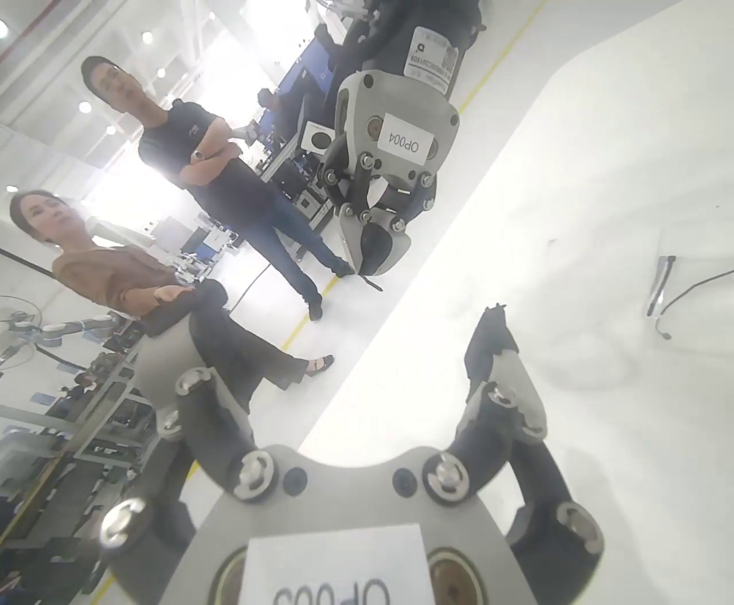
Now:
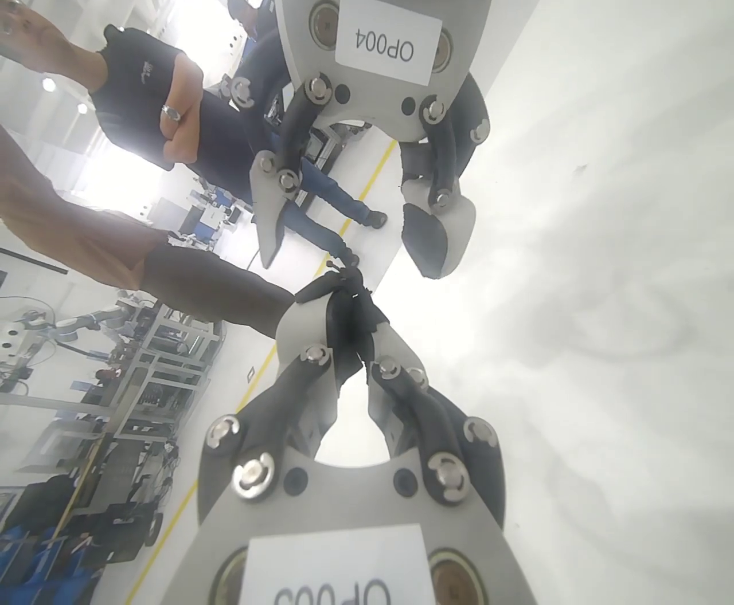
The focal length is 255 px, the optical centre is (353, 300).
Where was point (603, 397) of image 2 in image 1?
[564, 404]
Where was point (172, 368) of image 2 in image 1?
hidden
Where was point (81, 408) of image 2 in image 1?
[44, 421]
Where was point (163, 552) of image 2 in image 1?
[104, 599]
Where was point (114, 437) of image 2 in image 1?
[73, 458]
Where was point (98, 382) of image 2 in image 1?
[67, 395]
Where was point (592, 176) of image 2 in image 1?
[559, 247]
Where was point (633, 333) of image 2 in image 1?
[584, 359]
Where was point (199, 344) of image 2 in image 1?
hidden
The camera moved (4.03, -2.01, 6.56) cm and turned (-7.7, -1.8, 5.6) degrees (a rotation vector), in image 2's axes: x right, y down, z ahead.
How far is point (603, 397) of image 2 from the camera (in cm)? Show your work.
Same point in image 1: (564, 404)
Lens distortion: small
With the camera's turn undone = (564, 404) rotated by (7.7, 1.8, -5.6) degrees = (577, 347)
Shift in y = 347 − 397 = -50 px
Pixels from centre = 347 − 300 = 47 px
Depth = (focal length × move down − pixels from centre × move ahead) ÷ shift = (255 × (-2.01) − 47 × 6.56) ÷ (-50) = (-512.55 − 308.32) ÷ (-50) = -820.87 ÷ (-50) = 16.4 cm
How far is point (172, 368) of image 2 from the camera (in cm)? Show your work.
Same point in image 1: hidden, so can't triangulate
Depth by eye ≈ 332.5 cm
